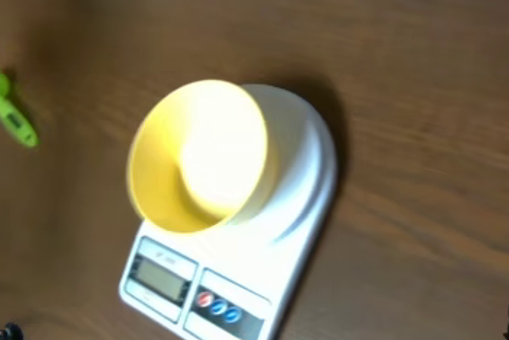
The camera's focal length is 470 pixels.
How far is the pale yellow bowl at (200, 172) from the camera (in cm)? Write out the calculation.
Real size ~ 11.0 cm
Edge pixels: (180, 87), (215, 225)
Size in pixels = sqrt((215 - 180)**2 + (225 - 87)**2) = 142 px
Depth = focal length * real size / size in pixels = 470 * 11.0 / 142 = 36.4 cm
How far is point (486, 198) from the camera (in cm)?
32.8
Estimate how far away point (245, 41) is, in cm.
45.5
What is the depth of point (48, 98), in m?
0.561
